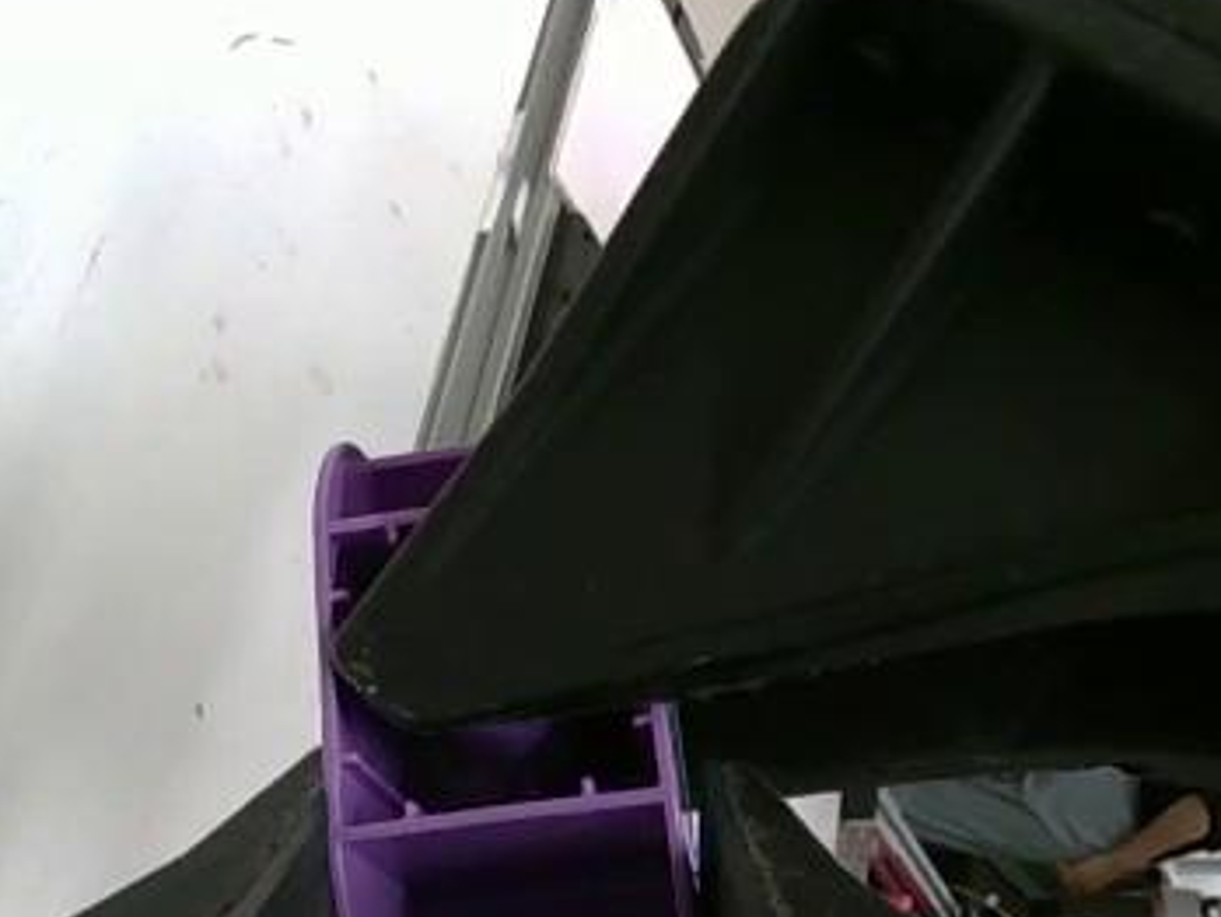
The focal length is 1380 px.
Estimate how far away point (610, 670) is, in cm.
11.7
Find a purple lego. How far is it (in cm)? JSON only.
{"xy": [512, 866], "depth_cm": 13.2}
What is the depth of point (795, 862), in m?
0.109
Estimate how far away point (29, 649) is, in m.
0.367
